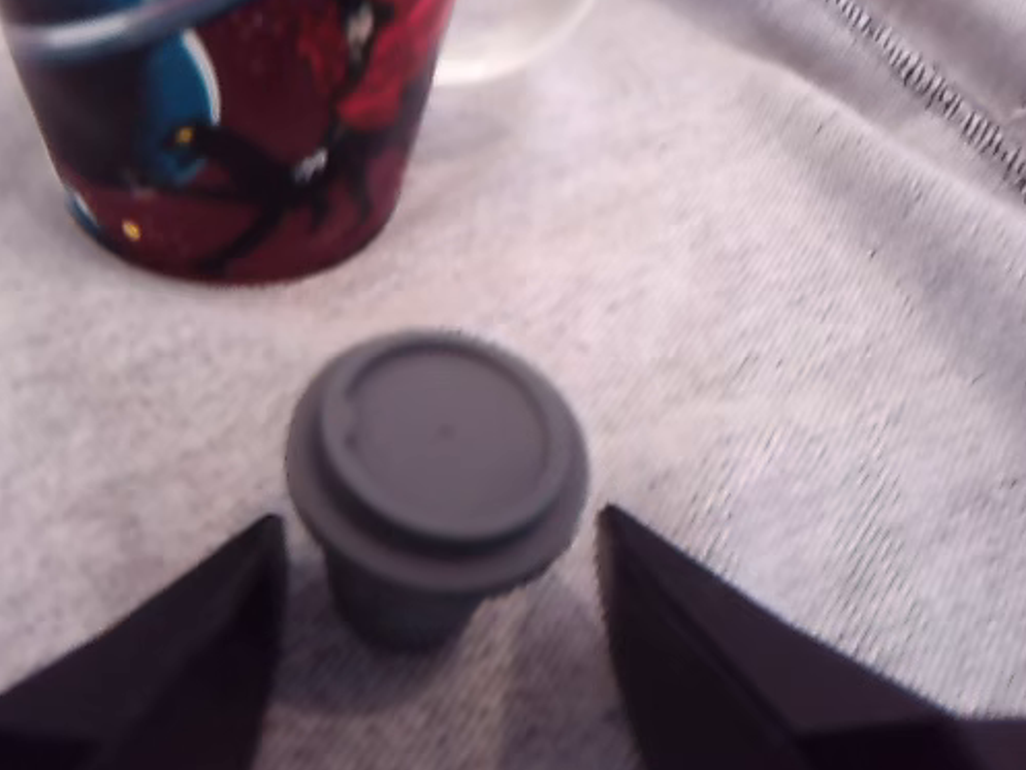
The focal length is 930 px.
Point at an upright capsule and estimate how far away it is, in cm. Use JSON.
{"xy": [438, 469], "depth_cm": 10.2}
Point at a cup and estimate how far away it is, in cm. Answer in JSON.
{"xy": [242, 56], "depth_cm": 13.2}
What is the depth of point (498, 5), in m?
0.242
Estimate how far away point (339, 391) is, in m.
0.106
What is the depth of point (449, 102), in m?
0.214
